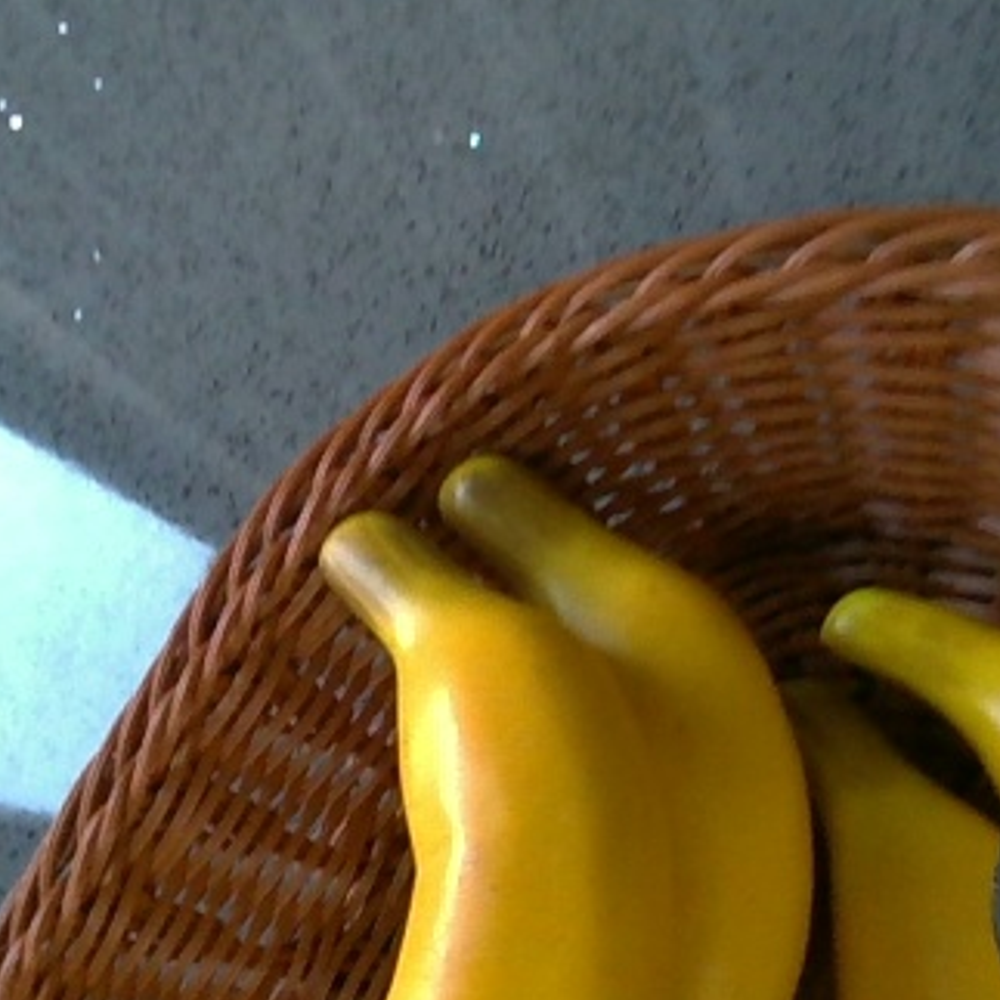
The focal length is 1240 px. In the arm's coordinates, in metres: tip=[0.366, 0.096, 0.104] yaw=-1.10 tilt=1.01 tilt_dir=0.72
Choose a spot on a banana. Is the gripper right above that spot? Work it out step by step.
Banana: pixel (682, 651)
Where the gripper would land: (646, 979)
Error right in the image: about 0.007 m
Error up in the image: about 0.051 m
Image right, in the arm's axes = (cos(yaw), sin(yaw)) = (cos(-1.10), sin(-1.10)) = (0.454, -0.891)
Image up, in the arm's axes = (-sin(yaw), cos(yaw)) = (0.891, 0.454)
Move = error right * image right + error up * image up = 0.007 * (0.454, -0.891) + 0.051 * (0.891, 0.454) = (0.049, 0.017) m
Target = tip + move = (0.366, 0.096) + (0.049, 0.017) = (0.415, 0.113) m
Distance to move = sqrt(0.049^2 + 0.017^2) = 0.052 m
Lined up (within 0.02 m)? 0.052 >= 0.02, so no
